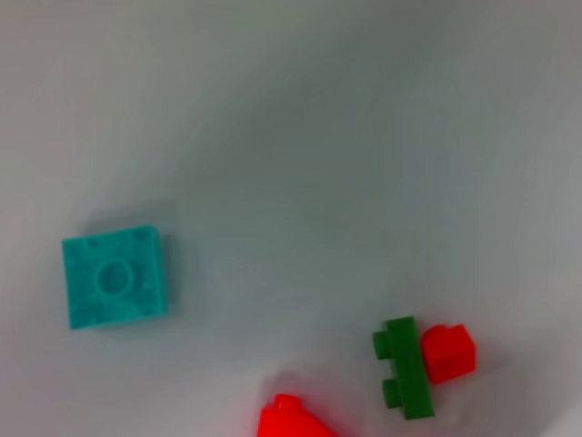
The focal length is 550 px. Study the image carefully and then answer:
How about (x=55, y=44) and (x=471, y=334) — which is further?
(x=55, y=44)

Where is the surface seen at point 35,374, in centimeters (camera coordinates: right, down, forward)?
(-9.3, 5.5, 19.8)

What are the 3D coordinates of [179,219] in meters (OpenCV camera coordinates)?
(-0.044, 0.000, 0.207)

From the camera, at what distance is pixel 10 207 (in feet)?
0.693

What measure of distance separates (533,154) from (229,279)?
4.80 inches

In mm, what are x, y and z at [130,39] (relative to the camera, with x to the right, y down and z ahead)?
(-67, -72, 223)

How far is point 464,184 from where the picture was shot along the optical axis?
206 millimetres

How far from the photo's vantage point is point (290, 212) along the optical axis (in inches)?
8.11

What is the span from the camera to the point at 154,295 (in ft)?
0.637

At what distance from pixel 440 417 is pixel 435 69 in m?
0.128

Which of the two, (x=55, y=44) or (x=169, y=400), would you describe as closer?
(x=169, y=400)

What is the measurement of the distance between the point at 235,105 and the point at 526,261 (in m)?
0.123

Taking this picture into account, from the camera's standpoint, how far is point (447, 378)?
187 mm

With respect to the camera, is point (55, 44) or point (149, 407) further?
point (55, 44)

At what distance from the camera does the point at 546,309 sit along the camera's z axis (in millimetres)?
196

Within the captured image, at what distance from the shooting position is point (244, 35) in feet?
0.725

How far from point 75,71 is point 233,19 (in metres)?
0.066

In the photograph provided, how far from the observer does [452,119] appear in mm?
211

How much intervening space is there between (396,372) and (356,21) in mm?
135

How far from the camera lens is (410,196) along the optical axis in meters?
0.205

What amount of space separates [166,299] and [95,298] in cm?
2.4
